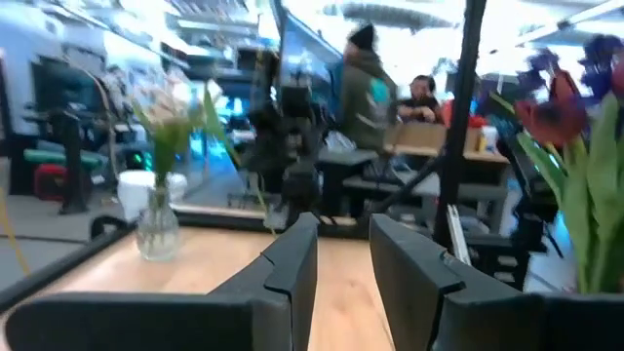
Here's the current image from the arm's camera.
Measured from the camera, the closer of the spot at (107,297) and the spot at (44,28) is the spot at (107,297).
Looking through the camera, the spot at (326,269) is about 2.0 feet away.
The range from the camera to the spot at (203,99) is 1.7 feet.
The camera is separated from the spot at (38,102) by 14.0 feet.
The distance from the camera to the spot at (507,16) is 13.2 feet.
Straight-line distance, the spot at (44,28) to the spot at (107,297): 20.0 feet.
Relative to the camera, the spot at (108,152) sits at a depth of 14.6 feet.
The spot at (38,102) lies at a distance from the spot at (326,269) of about 17.8 feet.
